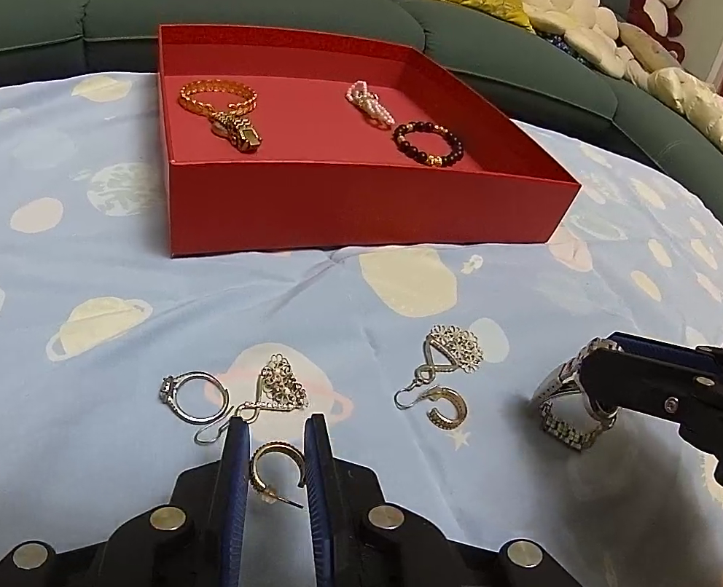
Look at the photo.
estimated depth of the point at (328,518): 7.8 centimeters
the point at (576,385) depth value: 15.9 centimeters
distance camera to the point at (49,37): 59.4 centimeters
more distant: the point at (227,411) or the point at (163,286): The point at (163,286)
distance camera to the point at (586,467): 17.6 centimeters
the point at (413,398) distance from the point at (163,286): 11.4 centimeters
lens-to-point at (413,398) distance: 17.7 centimeters
